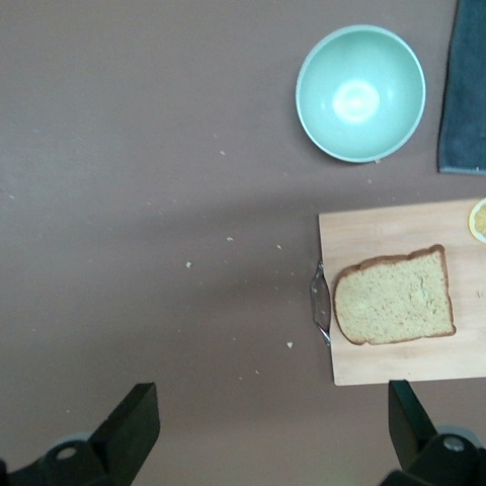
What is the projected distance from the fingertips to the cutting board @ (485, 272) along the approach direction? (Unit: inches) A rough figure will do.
12 inches.
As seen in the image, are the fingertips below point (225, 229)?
Yes.
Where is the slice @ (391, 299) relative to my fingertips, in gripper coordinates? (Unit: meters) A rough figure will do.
Right: 0.13 meters; down: 0.04 meters; forward: 0.31 meters.
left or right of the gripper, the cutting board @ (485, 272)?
Right.
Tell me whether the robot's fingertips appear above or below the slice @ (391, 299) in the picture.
Below.
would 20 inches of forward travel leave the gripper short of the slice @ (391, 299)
No.
